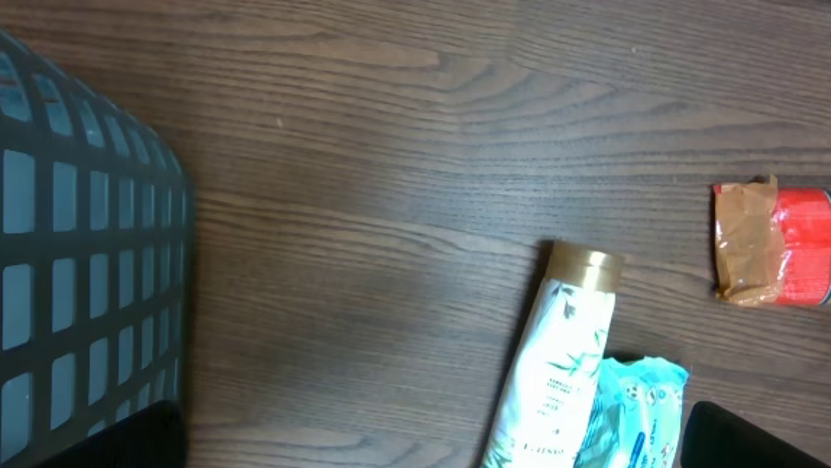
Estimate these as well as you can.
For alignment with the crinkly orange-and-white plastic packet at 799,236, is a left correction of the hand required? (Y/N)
N

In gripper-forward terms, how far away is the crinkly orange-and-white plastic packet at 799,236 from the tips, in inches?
9.2 in

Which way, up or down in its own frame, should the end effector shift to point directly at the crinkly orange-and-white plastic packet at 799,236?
down

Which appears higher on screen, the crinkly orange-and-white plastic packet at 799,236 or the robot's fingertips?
the crinkly orange-and-white plastic packet at 799,236

